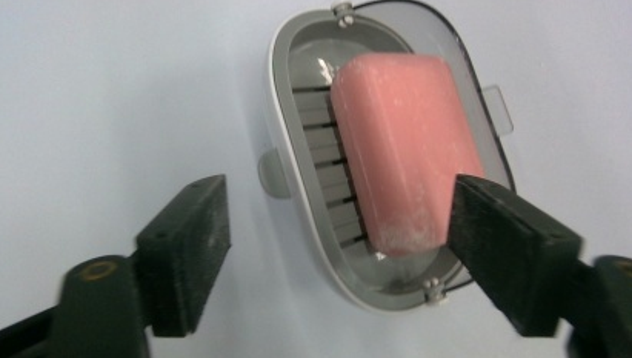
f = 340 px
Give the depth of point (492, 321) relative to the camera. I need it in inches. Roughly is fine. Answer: 7
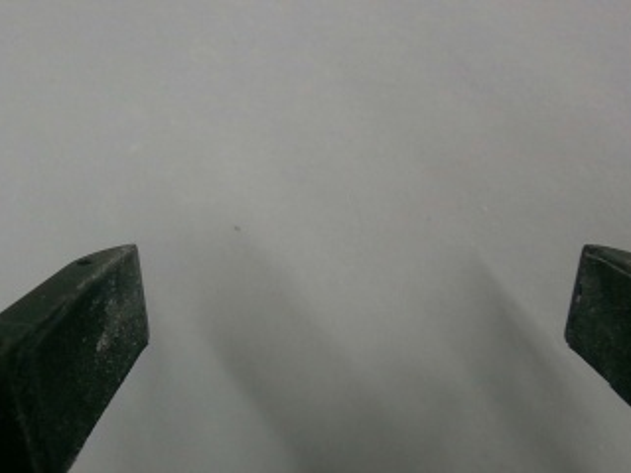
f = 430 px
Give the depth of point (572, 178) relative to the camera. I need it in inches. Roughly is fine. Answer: 5
